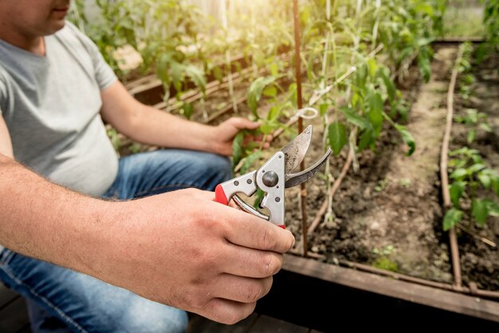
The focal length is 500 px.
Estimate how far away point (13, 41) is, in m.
0.691
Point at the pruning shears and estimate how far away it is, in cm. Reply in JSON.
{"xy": [273, 180], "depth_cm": 47.9}
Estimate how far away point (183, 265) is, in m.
0.455
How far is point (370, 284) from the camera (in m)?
0.685
